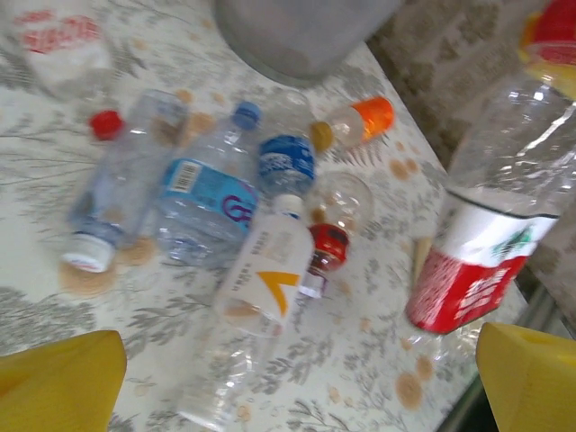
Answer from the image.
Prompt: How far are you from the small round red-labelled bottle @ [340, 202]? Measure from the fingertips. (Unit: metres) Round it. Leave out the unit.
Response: 0.31

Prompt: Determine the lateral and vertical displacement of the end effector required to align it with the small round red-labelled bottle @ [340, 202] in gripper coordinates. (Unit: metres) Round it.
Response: right 0.05; down 0.09

